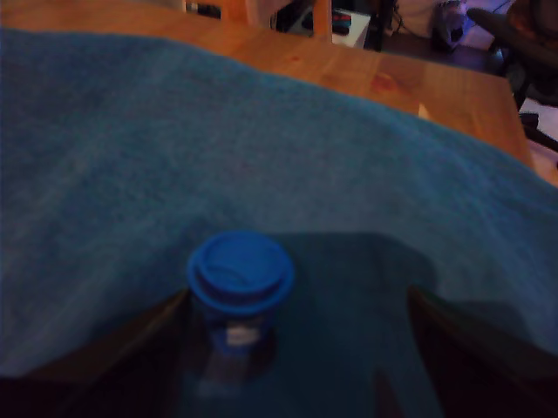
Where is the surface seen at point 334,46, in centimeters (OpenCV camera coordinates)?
(5.7, -18.0, 42.7)

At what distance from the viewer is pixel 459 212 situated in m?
0.189

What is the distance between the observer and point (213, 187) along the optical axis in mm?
207

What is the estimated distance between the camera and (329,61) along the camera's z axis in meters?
0.392

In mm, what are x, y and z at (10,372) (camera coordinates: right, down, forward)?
(-88, 52, 127)

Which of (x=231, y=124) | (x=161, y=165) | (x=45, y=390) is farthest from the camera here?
(x=231, y=124)

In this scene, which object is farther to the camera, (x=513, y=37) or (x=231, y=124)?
(x=513, y=37)

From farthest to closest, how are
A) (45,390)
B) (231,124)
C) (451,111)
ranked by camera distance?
(451,111)
(231,124)
(45,390)

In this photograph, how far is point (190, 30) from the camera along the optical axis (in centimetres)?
42.2

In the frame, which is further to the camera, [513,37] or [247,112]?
[513,37]

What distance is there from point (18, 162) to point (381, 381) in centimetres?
20.8

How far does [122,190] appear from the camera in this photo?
0.654 ft

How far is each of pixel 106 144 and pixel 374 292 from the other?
167mm

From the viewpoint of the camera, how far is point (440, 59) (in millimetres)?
2417

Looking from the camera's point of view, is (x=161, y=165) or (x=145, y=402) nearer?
(x=145, y=402)

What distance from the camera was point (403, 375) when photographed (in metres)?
0.142

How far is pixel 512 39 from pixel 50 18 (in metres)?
1.404

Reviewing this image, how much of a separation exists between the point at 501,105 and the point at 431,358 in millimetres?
317

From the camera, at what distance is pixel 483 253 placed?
6.85 inches

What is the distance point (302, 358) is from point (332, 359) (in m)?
0.011

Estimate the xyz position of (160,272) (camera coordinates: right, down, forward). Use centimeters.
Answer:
(-5.0, 2.5, 16.3)

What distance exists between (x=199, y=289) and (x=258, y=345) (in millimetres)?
37

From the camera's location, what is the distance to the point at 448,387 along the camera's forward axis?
0.330ft
